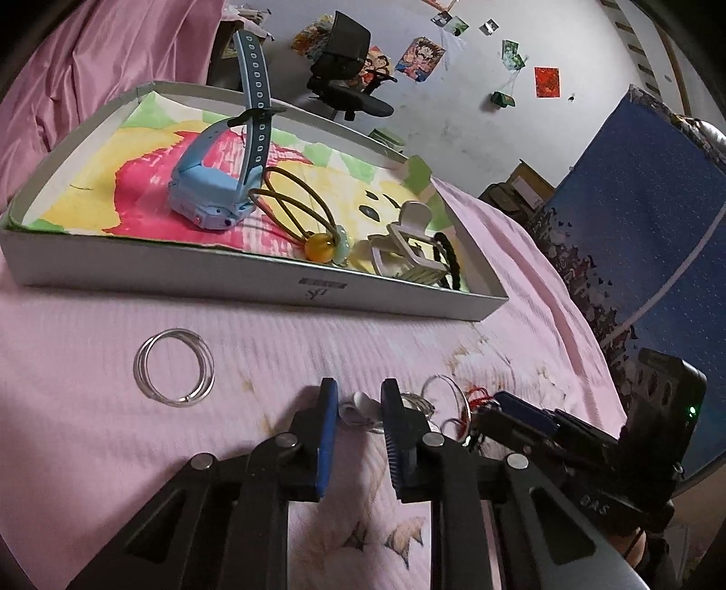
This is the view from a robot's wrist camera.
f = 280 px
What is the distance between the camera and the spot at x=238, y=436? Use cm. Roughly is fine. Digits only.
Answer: 9
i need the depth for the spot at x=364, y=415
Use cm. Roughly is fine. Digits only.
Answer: 11
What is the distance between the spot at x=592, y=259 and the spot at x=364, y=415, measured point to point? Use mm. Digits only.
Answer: 1459
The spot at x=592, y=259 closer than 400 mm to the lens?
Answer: no
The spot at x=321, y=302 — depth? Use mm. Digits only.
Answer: 150
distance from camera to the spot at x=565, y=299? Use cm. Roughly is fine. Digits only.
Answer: 53
